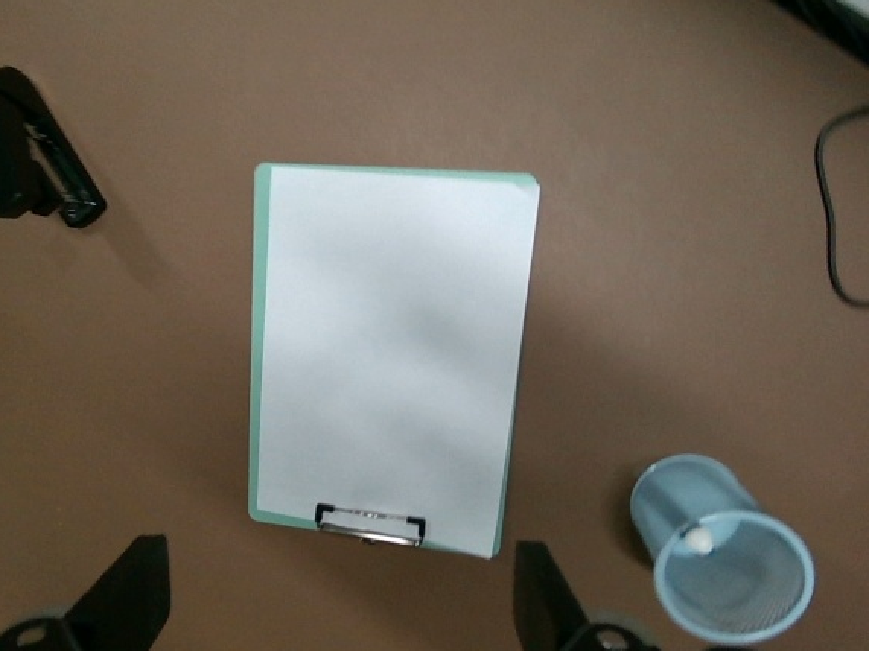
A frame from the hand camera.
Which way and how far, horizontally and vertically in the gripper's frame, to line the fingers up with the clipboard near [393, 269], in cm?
It's 2 cm right and 8 cm up in the gripper's frame.
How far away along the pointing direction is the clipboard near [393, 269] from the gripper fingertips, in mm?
That'd be 312 mm.
